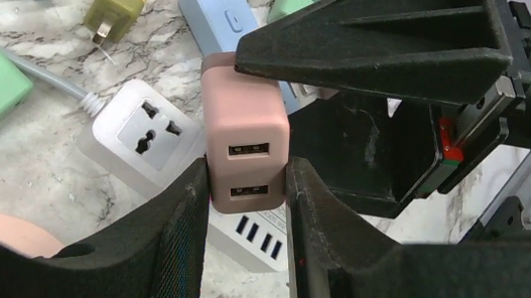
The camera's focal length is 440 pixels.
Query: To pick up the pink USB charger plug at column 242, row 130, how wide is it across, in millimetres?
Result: 25mm
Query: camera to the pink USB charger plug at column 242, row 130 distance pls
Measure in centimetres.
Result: 13.1cm
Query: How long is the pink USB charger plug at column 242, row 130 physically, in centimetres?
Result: 4.6cm
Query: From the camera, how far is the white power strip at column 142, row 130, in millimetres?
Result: 260mm
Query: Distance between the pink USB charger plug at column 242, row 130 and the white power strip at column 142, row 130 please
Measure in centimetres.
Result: 14.6cm
